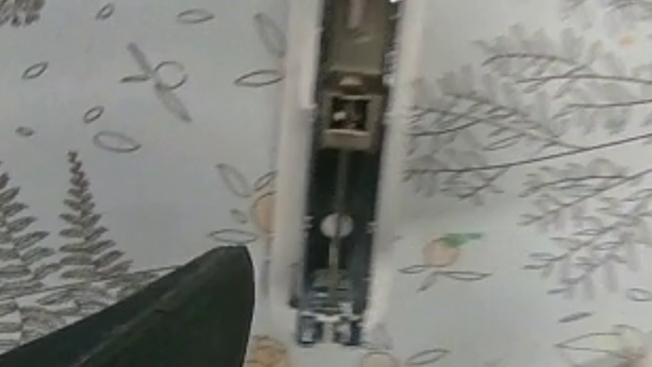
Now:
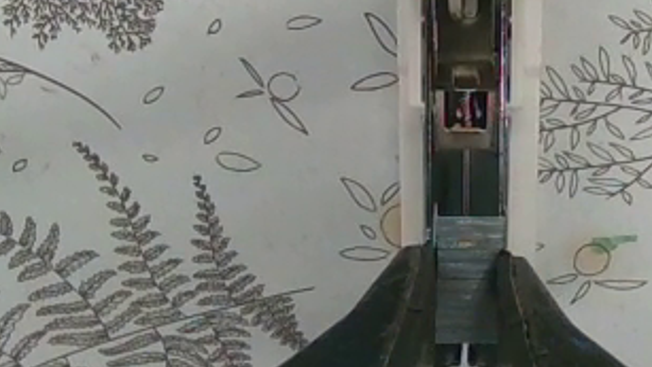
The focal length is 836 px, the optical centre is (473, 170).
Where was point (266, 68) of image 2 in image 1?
[154, 56]
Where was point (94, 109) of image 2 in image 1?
out of view
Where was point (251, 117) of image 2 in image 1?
[134, 101]
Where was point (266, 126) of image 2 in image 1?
[148, 110]
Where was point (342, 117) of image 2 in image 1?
[225, 108]
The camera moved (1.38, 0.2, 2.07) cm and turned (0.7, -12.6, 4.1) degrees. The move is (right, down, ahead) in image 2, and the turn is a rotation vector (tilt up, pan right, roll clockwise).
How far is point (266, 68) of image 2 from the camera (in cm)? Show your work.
In image 1: (154, 56)
Lens distortion: small
Without the rotation = (154, 56) rotated by (-0.7, 12.6, -4.1) degrees = (345, 88)
Disparity in x = 345 - 266 = 79 px
Pixels from centre = 345 - 473 = -128 px
Depth = (focal length * move right - pixels from centre * move ahead) / disparity = (836 * 1.38 - (-128) * 2.07) / 79 = (1153.68 - (-264.96)) / 79 = 1418.64 / 79 = 18.0 cm
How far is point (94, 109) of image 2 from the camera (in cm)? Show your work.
In image 1: out of view, so can't triangulate
Depth: about 18.7 cm
